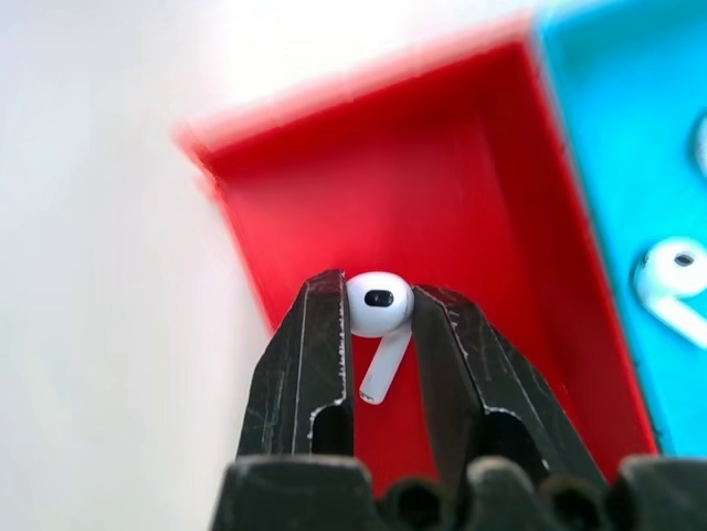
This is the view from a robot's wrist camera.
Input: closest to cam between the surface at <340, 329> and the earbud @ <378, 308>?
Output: The surface at <340, 329> is closer.
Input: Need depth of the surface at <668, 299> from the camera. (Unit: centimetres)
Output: 11.1 cm from the camera.
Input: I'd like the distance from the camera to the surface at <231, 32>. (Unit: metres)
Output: Roughly 0.112 m.
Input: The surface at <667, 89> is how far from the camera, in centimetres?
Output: About 11.2 cm from the camera.
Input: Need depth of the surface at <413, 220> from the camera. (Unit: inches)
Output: About 4.4 in from the camera.
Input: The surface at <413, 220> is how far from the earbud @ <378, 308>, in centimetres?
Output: My estimate is 2.8 cm.
